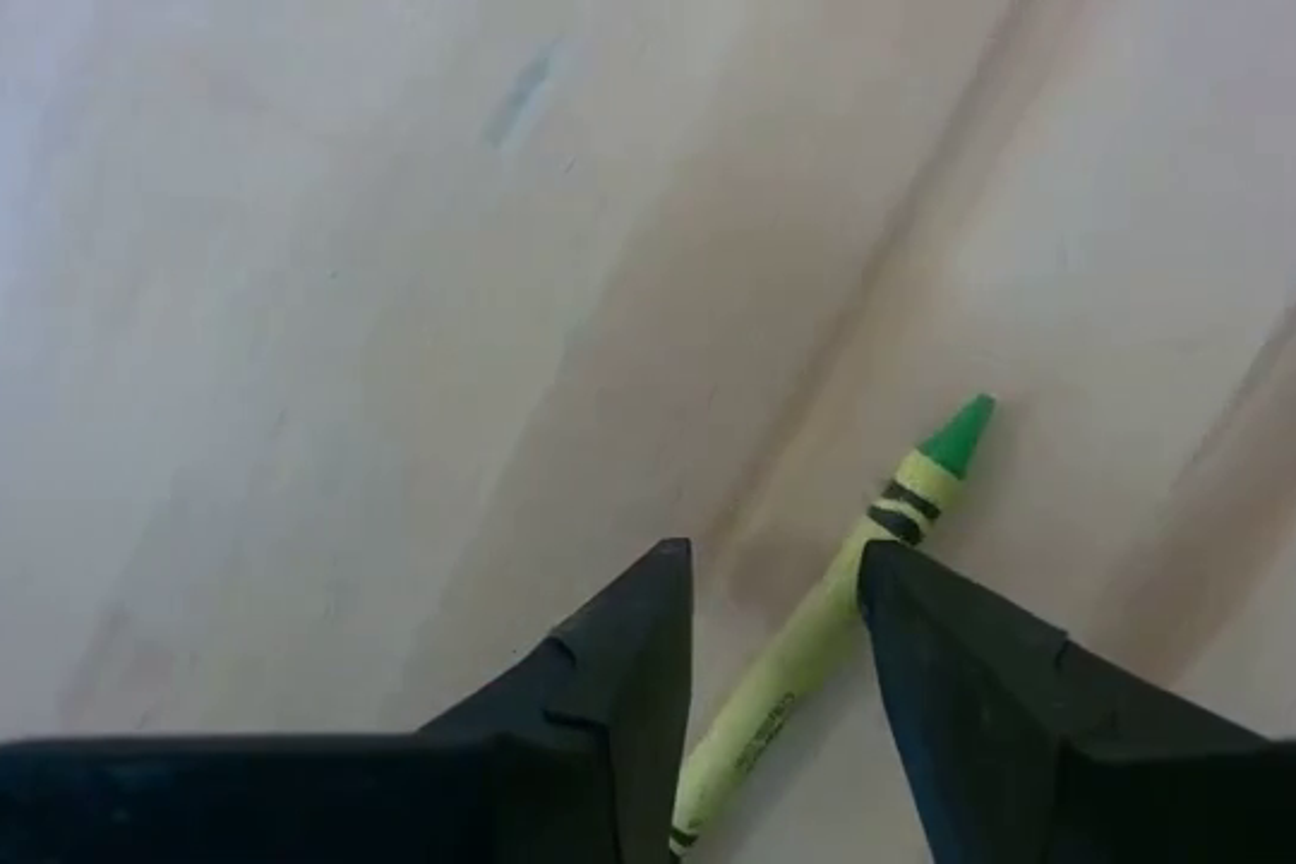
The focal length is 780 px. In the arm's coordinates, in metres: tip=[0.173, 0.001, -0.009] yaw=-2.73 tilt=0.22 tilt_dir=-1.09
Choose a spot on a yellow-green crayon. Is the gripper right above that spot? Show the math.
Yellow-green crayon: at (819, 637)
Spot straight below the gripper: (783, 561)
Error right in the picture ≈ 0.005 m
Error up in the picture ≈ -0.011 m
Picture right, in the arm's axes = (cos(yaw), sin(yaw)) = (cos(-2.73), sin(-2.73)) = (-0.916, -0.400)
Picture up, in the arm's axes = (-sin(yaw), cos(yaw)) = (0.400, -0.916)
Move = error right × picture right + error up × picture up = 0.005 × (-0.916, -0.400) + (-0.011) × (0.400, -0.916) = (-0.009, 0.008) m
Goal = tip + move = (0.173, 0.001) + (-0.009, 0.008) = (0.164, 0.009) m
Distance to move = √((-0.009)² + 0.008²) = 0.012 m
Lined up (within 0.02 m)? 0.012 < 0.02, so yes
